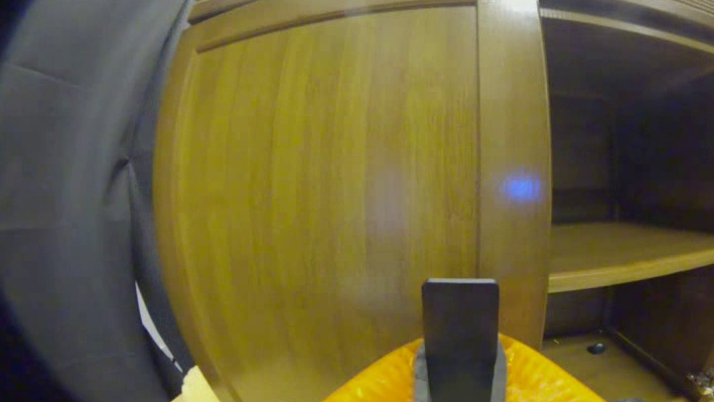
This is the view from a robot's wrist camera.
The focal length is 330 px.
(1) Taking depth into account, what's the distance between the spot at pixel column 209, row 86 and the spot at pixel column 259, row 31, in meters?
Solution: 0.064 m
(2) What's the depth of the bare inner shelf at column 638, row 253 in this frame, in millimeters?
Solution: 202 mm
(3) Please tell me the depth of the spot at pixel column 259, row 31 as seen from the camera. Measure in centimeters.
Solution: 21.2 cm
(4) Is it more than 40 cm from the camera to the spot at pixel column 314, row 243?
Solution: no
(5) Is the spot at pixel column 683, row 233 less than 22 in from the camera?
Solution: yes
